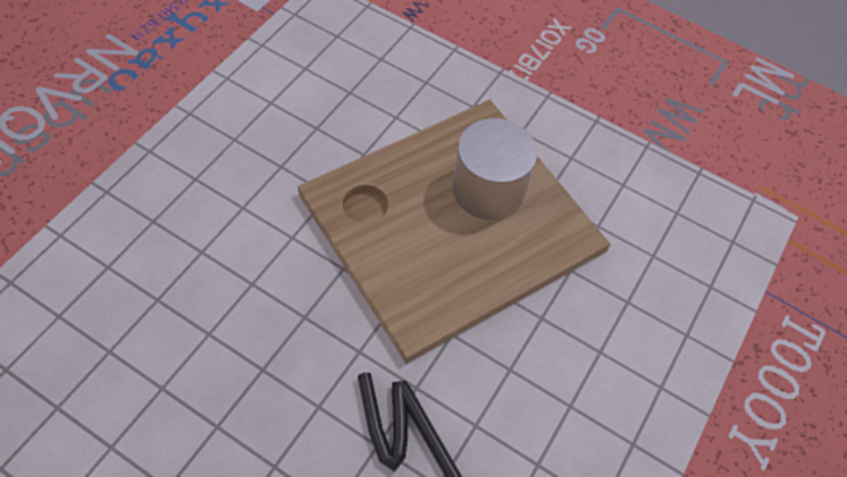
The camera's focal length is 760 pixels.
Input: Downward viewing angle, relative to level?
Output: 59 degrees
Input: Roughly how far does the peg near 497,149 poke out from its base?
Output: 4 cm
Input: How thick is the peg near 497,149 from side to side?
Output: 4 cm
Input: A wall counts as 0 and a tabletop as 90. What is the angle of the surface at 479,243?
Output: 90 degrees
